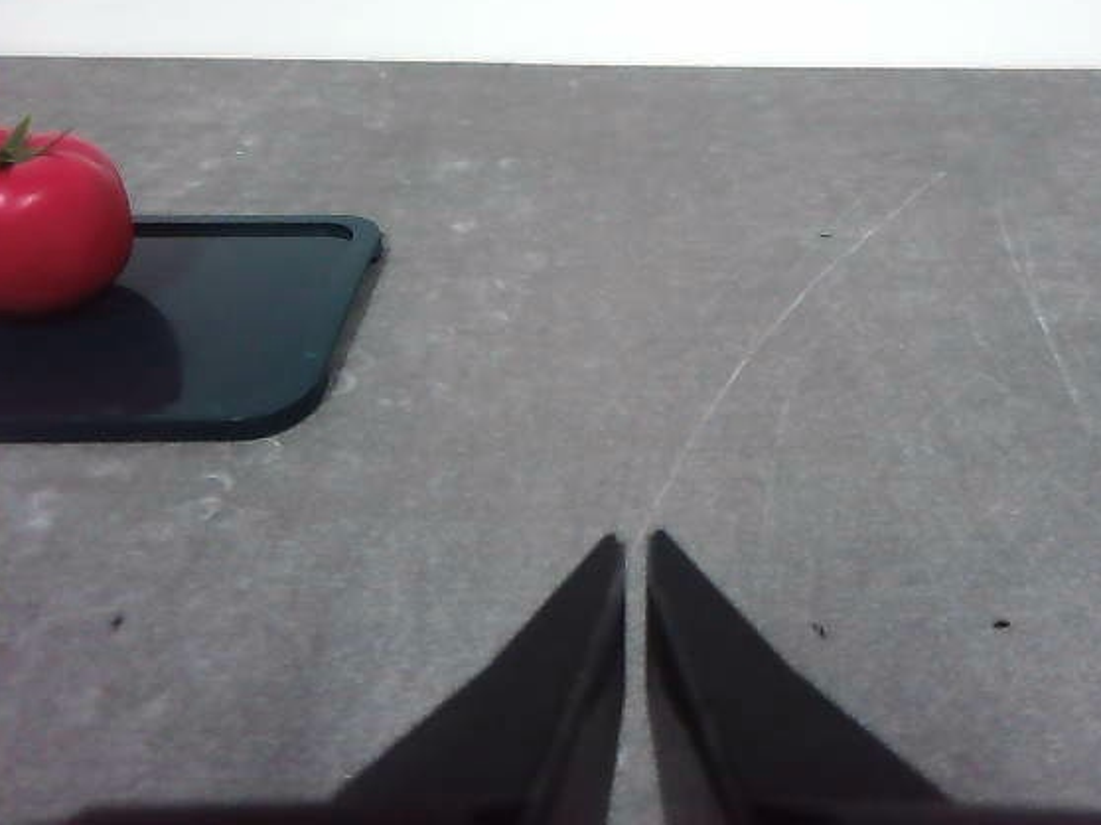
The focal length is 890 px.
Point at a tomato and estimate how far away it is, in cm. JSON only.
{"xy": [56, 202], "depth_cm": 33.5}
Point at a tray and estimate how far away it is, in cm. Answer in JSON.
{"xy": [210, 342], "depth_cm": 35.2}
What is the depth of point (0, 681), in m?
0.231
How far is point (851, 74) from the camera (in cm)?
68.3
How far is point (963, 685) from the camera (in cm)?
23.9
